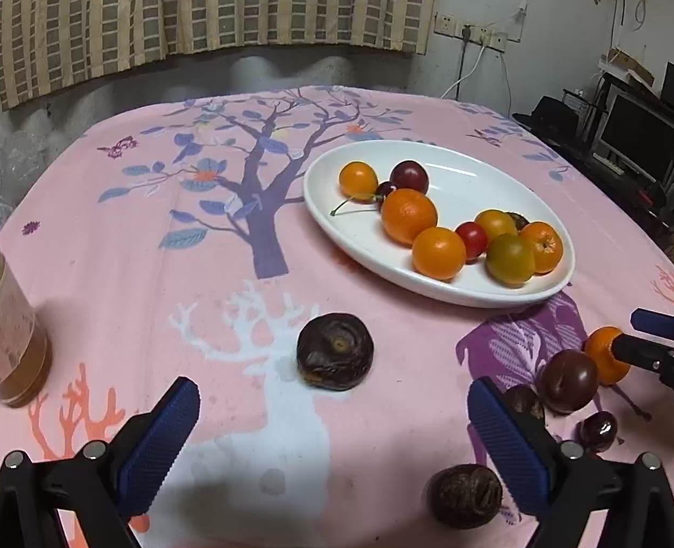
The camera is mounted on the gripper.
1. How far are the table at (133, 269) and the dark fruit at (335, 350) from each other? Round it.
~17 cm
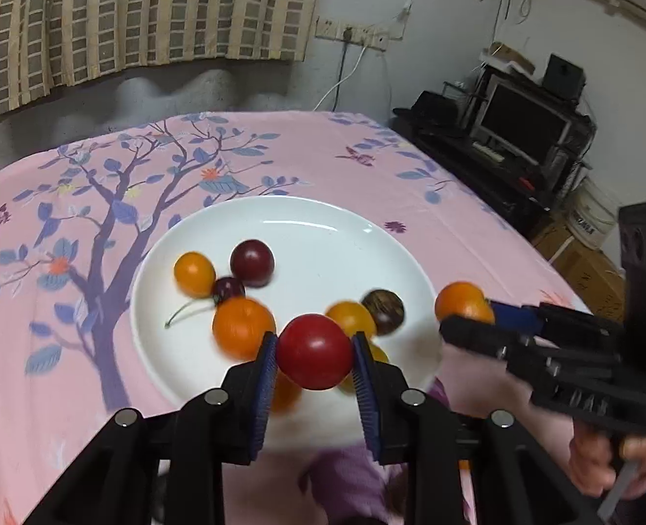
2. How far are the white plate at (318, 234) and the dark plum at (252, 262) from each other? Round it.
~10 cm
